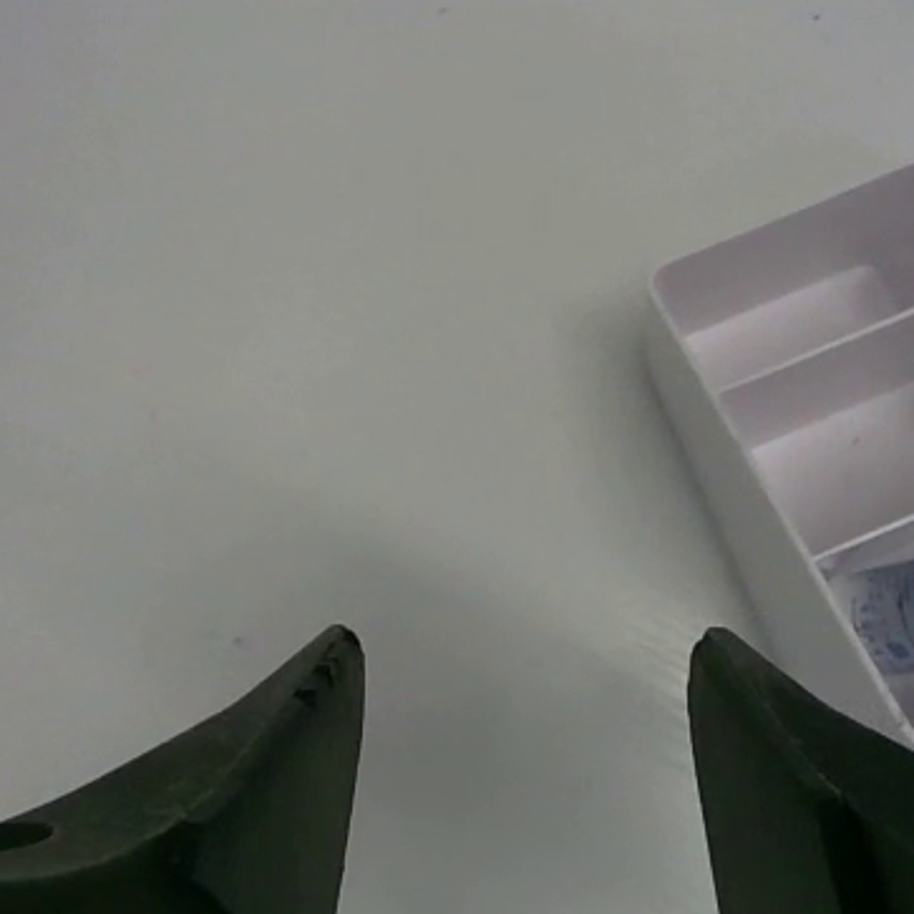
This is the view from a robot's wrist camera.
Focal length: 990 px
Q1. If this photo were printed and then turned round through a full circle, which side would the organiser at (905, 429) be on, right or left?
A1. Right

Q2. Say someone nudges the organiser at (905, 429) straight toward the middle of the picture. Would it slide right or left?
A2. Left

